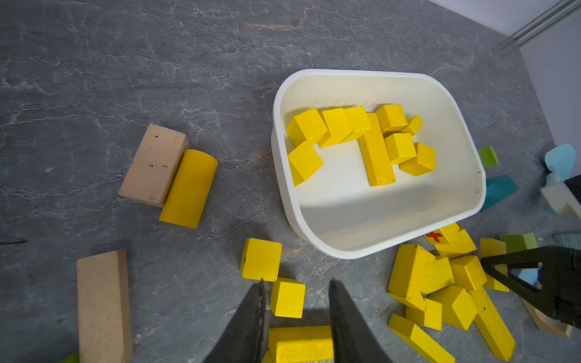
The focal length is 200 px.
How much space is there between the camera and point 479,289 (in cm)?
25.8

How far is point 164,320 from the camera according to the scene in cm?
16.5

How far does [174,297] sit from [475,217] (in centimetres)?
41.2

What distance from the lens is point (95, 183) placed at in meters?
0.172

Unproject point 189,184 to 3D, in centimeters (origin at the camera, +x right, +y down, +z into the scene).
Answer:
(-8.7, 0.5, 17.2)

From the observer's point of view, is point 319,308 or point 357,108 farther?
point 357,108

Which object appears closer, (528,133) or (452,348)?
(452,348)

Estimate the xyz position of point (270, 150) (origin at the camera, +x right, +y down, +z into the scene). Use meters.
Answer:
(-0.025, -0.030, 0.232)

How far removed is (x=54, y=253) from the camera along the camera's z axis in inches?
6.07

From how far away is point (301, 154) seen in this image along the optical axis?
8.07 inches

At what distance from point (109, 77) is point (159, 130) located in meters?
0.087

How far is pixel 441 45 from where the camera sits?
410 mm

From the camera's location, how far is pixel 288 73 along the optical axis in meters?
0.267

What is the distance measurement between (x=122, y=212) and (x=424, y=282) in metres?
0.316

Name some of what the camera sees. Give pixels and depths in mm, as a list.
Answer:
- yellow cube [287, 296]: 176 mm
- yellow bar [300, 344]: 166 mm

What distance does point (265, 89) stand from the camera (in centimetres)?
24.9

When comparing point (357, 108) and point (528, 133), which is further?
point (528, 133)

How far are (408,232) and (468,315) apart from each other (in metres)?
0.140
